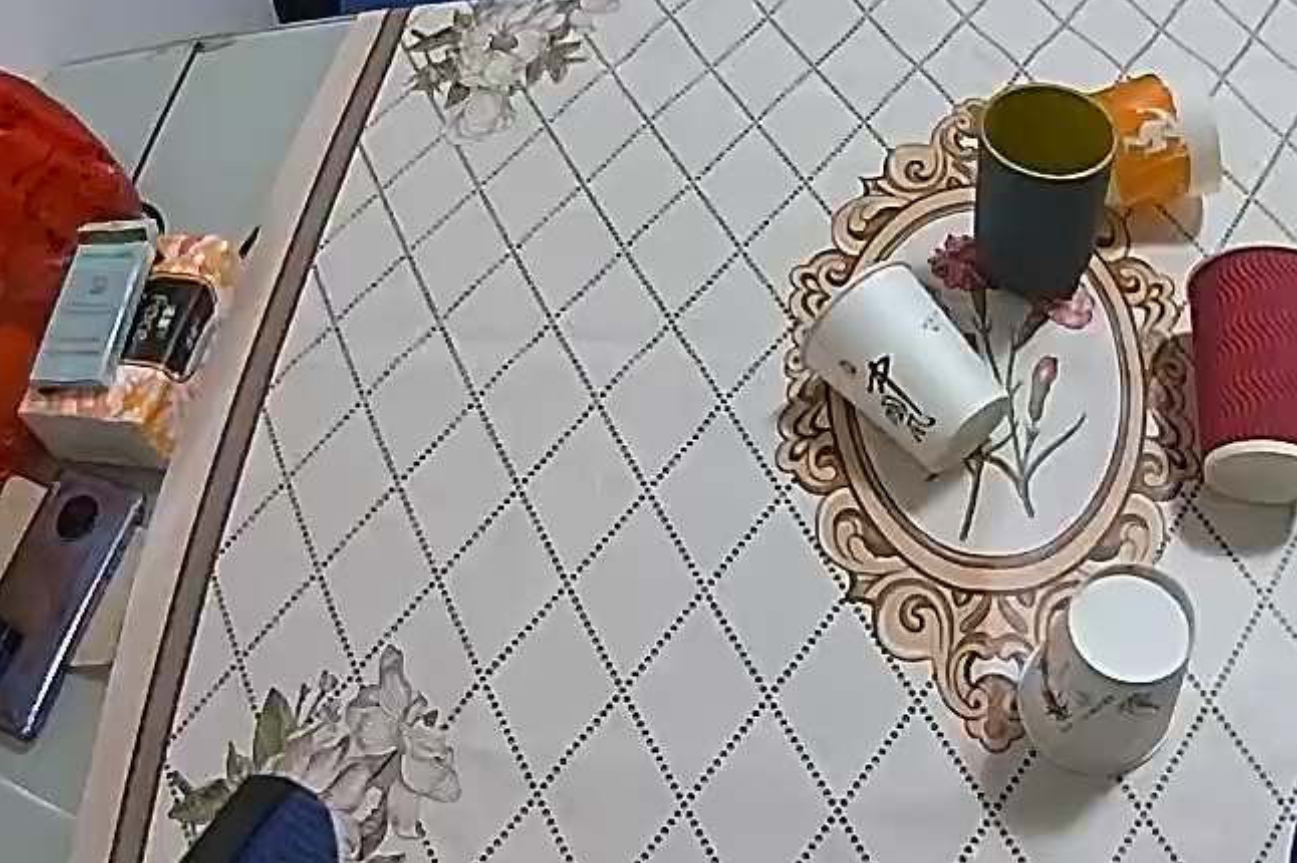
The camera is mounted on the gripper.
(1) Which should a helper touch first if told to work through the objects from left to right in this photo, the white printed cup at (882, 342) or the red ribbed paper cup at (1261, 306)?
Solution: the white printed cup
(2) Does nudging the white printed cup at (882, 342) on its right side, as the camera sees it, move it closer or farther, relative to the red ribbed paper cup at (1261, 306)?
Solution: farther
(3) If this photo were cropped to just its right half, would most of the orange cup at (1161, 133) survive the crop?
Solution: yes
